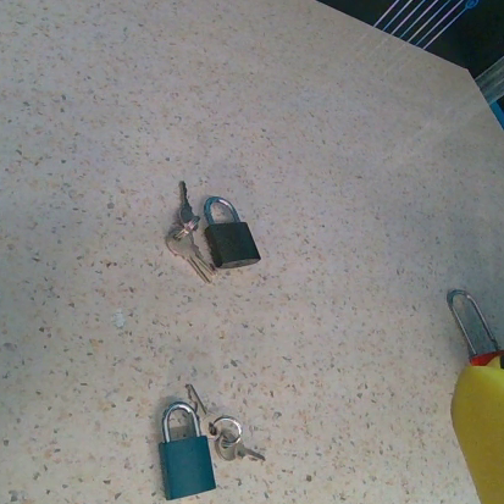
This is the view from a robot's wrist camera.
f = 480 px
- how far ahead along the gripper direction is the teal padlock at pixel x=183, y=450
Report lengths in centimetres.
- For the fingertips to be even with the teal padlock at pixel x=183, y=450, the arm must advance 8.3 cm.
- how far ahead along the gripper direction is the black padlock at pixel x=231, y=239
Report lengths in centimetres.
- For the fingertips to be even with the black padlock at pixel x=231, y=239, the arm must advance 20.0 cm.
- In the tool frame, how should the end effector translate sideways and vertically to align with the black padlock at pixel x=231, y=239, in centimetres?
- In the gripper's frame, pointing the fingers straight at the black padlock at pixel x=231, y=239 calls for a shift of 1.0 cm right and 8.0 cm down.
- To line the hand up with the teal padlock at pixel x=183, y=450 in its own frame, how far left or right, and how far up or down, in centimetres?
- To center the teal padlock at pixel x=183, y=450 on the tool axis, the gripper moves 1.5 cm left and 12.9 cm down.
